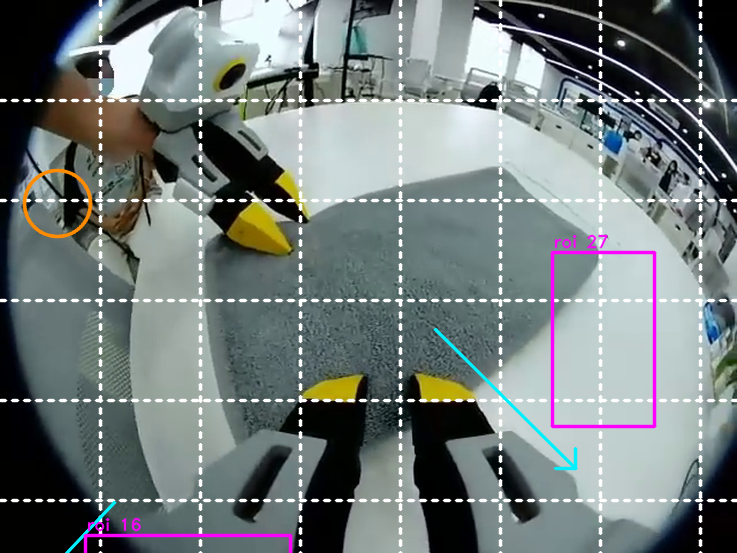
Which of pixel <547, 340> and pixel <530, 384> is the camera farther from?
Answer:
Pixel <547, 340>.
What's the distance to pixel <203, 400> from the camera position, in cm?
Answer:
Around 10.7 cm.
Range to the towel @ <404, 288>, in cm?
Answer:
Around 16.1 cm.
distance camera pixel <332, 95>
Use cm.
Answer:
Around 168.4 cm.
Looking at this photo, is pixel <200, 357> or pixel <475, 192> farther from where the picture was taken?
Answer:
Pixel <475, 192>.
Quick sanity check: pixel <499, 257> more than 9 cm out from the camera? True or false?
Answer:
True.
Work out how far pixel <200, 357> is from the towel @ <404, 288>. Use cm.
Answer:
Around 15.1 cm.
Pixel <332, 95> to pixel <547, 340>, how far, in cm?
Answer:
Around 225.7 cm.
